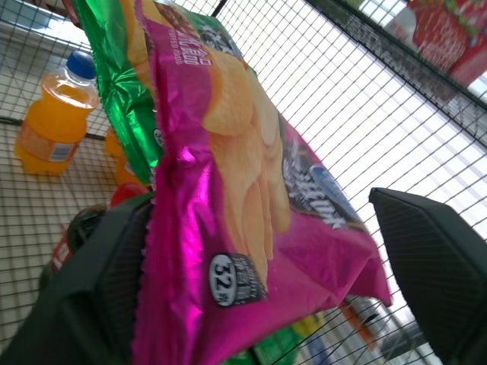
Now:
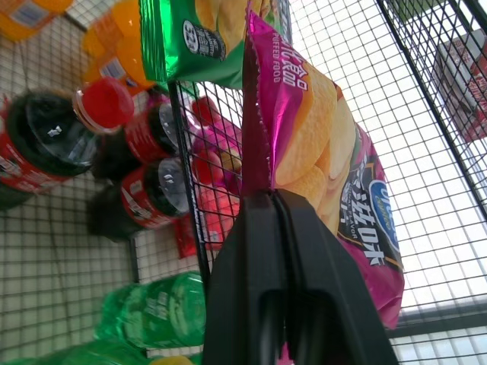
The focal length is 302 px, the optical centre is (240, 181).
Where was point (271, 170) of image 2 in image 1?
moved
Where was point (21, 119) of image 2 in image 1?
[79, 238]
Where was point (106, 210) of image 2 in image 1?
hidden
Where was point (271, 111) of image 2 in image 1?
moved
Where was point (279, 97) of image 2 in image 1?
moved
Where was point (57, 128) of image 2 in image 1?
hidden
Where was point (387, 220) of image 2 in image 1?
moved
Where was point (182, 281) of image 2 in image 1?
hidden
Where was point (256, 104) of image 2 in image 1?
moved
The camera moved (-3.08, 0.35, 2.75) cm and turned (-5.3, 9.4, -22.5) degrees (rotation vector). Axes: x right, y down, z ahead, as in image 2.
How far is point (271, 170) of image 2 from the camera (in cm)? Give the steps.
Same point in image 1: it moved, so can't triangulate
Estimated depth ≈ 10.0 cm
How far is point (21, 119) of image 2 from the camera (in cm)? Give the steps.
Same point in image 1: (79, 238)
Lens distortion: small
Without the rotation = (79, 238) rotated by (5.3, -9.4, 22.5) degrees = (5, 132)
Parallax in x = 5 - 21 = -16 px
Pixels from centre = 5 - 240 = -235 px
Depth = (focal length × move right - pixels from centre × move ahead) / parallax = (302 × (-3.08) - (-235) × 2.75) / (-16) = (-930.16 - (-646.25)) / (-16) = -283.91 / (-16) = 17.7 cm
